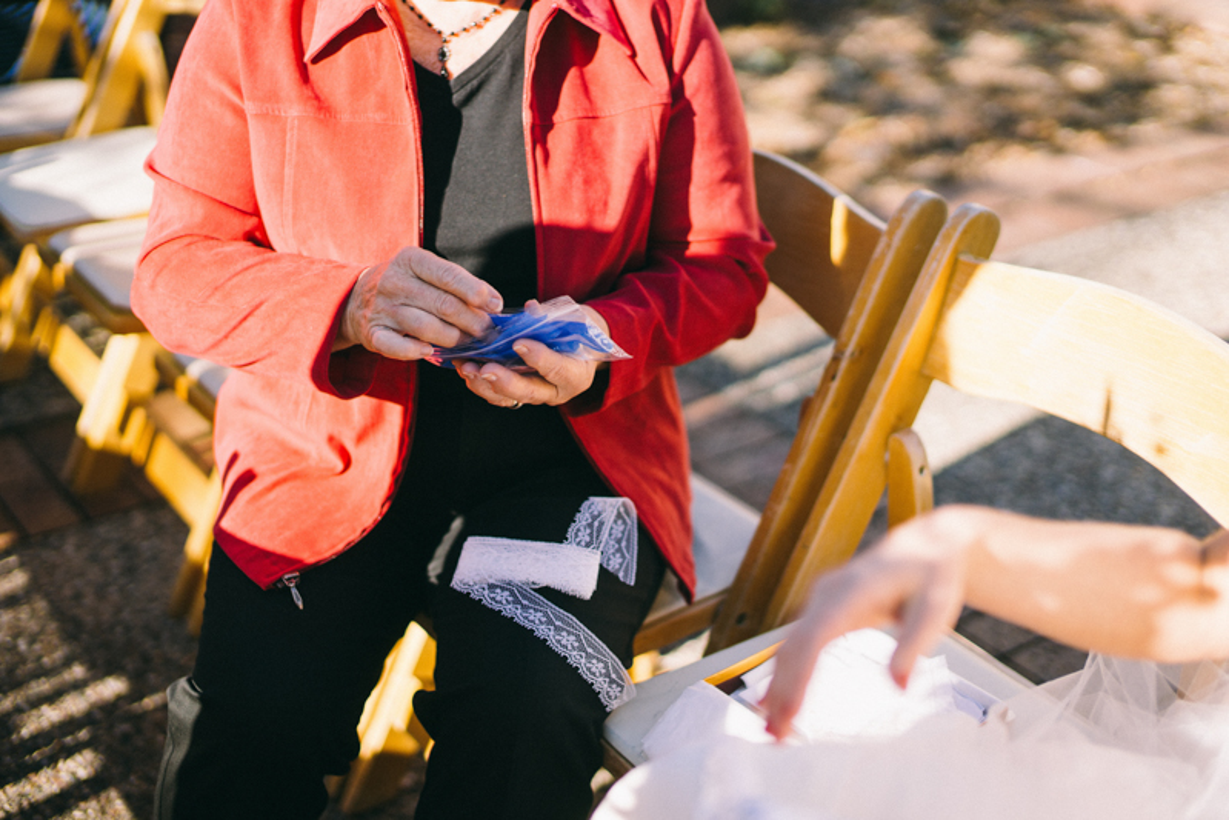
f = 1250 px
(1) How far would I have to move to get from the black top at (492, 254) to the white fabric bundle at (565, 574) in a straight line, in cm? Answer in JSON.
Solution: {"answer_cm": 29.8}
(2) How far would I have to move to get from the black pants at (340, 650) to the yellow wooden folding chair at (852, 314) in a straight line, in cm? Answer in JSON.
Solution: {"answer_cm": 55.2}
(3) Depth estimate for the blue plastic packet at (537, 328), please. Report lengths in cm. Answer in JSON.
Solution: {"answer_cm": 100.3}
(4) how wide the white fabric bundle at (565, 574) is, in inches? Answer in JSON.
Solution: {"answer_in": 5.3}
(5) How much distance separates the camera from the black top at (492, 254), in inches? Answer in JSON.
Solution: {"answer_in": 44.8}
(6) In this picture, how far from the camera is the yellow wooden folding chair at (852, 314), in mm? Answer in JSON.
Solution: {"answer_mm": 1164}
